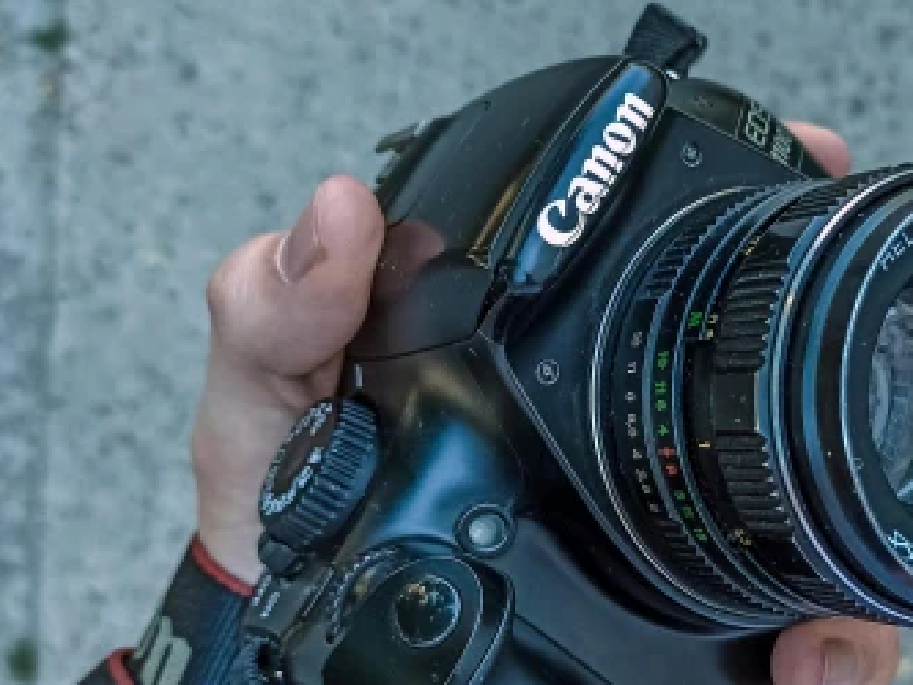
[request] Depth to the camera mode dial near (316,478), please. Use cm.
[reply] The depth of the camera mode dial near (316,478) is 32.8 centimetres.
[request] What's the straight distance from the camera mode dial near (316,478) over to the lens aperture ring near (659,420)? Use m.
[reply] The Euclidean distance from the camera mode dial near (316,478) to the lens aperture ring near (659,420) measures 0.049 metres.
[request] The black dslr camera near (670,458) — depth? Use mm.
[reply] The black dslr camera near (670,458) is at a depth of 324 millimetres.
